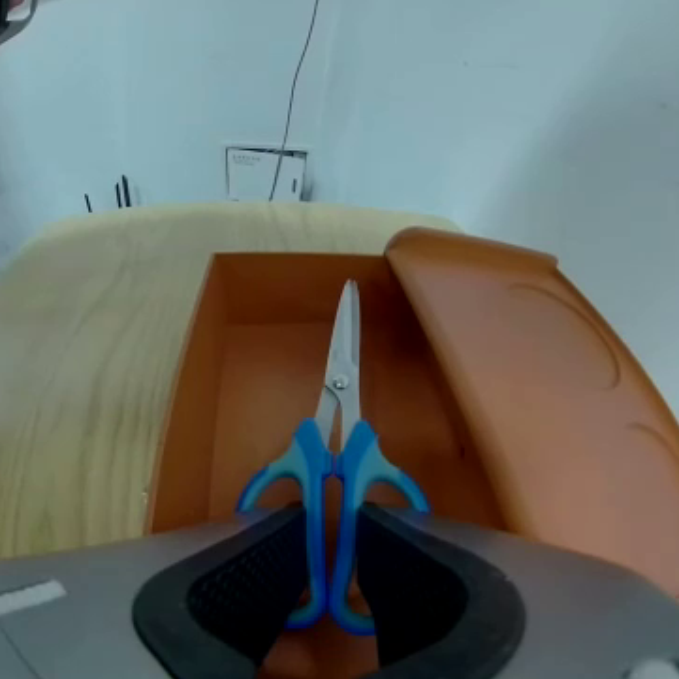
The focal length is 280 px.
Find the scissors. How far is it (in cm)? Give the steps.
Pixel: (311, 461)
Endpoints: (292, 441), (426, 501)
Apparent size = √((426 - 292)² + (501 - 441)²) = 147 px
Real size ≈ 5.8 cm
Distance = focal length × real size / apparent size = 280 × 5.8 / 147 = 11.0 cm
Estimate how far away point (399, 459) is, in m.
0.149
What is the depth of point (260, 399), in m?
0.156
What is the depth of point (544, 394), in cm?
10.7
